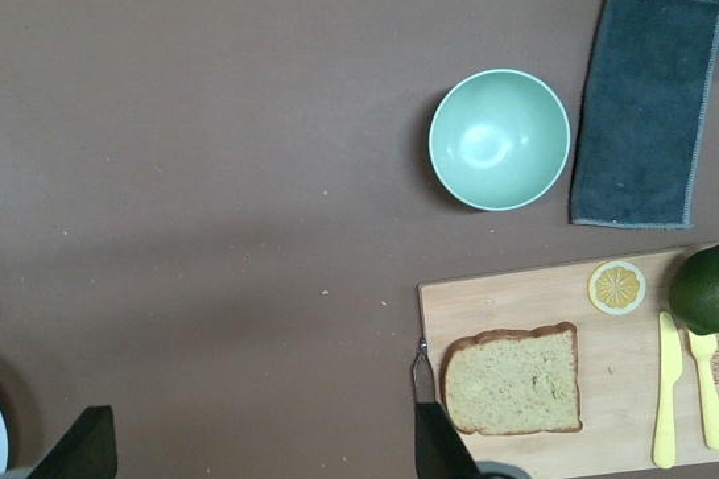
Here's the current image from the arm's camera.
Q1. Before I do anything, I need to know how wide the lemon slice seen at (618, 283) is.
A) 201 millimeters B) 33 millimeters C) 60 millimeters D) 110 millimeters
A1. C

